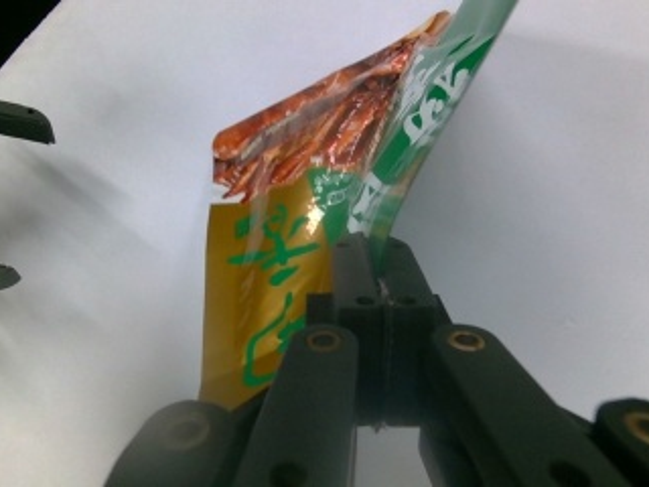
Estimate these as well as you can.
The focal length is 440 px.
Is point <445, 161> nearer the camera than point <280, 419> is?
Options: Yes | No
No
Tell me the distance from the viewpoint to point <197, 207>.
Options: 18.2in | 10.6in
10.6in
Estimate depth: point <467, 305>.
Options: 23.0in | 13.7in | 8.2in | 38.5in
8.2in
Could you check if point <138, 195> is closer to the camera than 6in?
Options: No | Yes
No
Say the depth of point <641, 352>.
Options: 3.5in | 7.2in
7.2in
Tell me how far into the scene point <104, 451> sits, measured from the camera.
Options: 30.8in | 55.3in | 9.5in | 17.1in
9.5in
